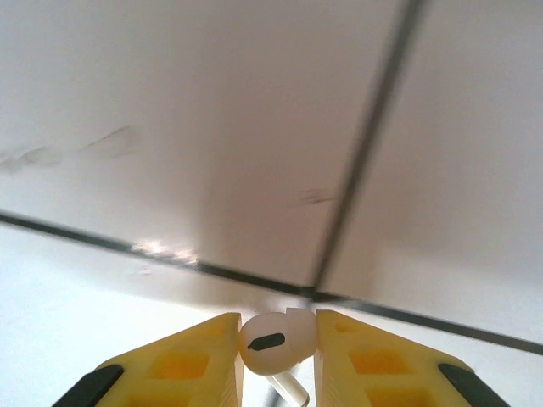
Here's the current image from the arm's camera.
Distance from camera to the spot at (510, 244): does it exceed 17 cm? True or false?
False.
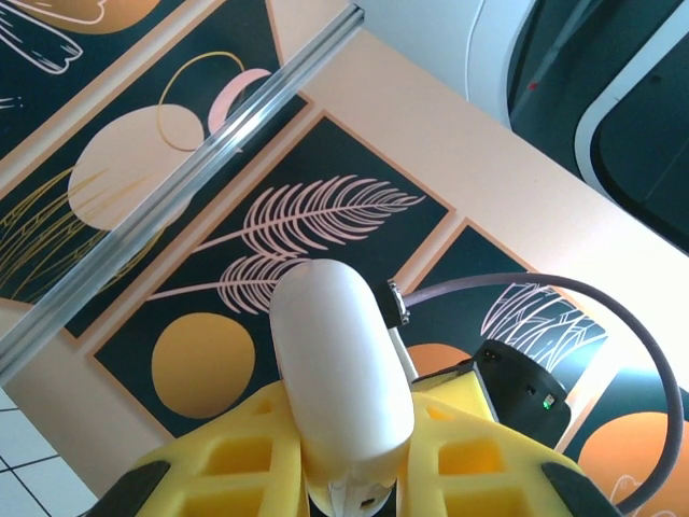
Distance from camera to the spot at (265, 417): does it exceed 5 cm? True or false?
True.
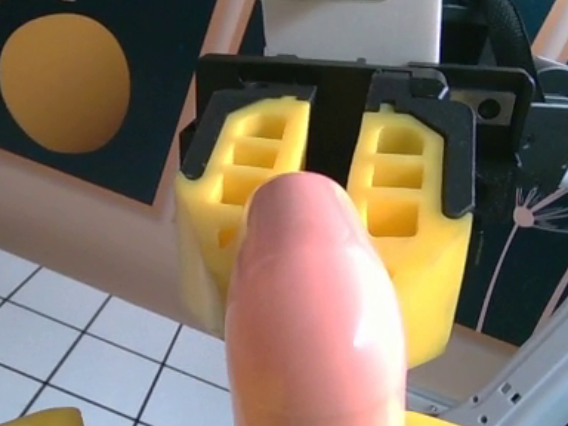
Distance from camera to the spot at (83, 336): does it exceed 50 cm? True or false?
True.
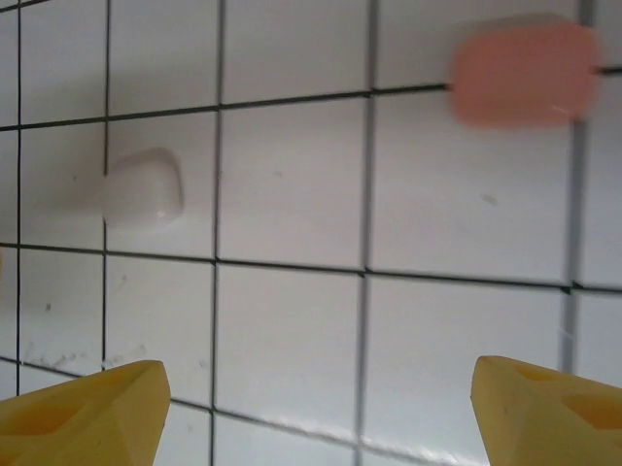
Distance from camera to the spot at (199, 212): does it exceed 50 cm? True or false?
False.
